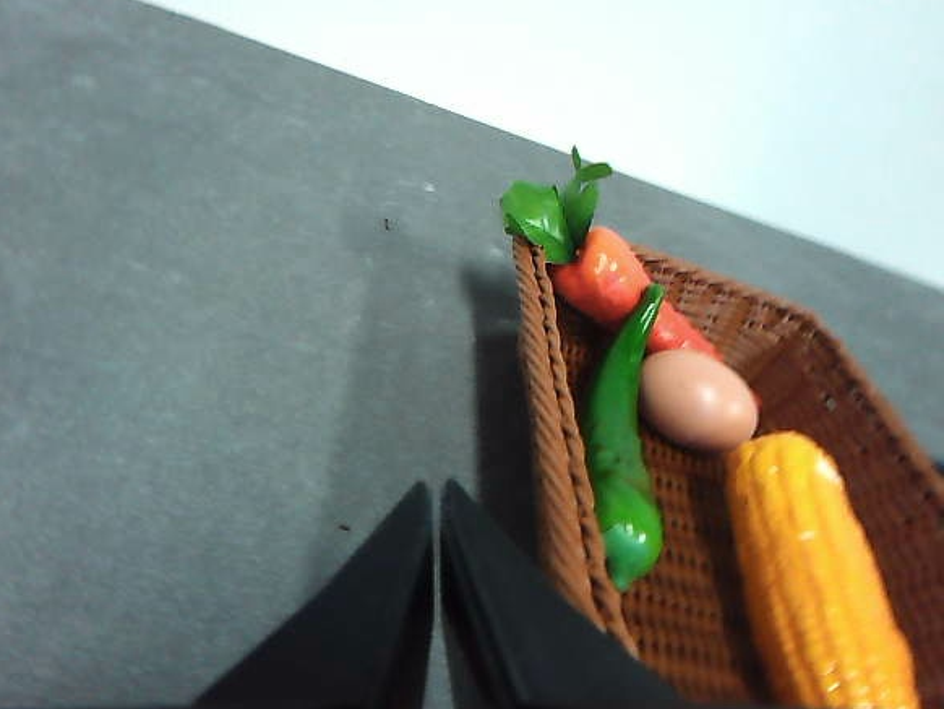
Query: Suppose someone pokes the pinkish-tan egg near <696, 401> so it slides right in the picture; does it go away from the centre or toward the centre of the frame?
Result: away from the centre
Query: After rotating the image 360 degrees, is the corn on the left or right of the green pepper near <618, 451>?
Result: right
